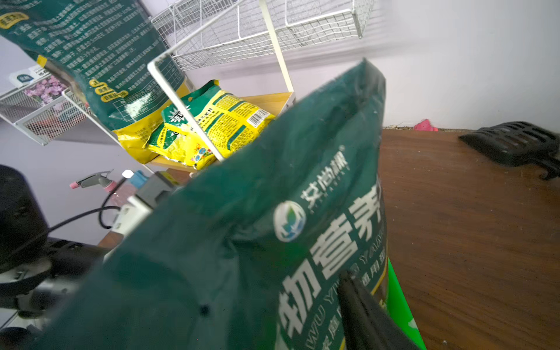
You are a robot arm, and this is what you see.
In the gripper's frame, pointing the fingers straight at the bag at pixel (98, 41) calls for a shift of 0.260 m left and 0.116 m up.
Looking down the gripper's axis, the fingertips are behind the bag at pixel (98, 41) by 0.255 m.
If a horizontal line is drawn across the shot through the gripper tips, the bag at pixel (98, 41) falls above it.
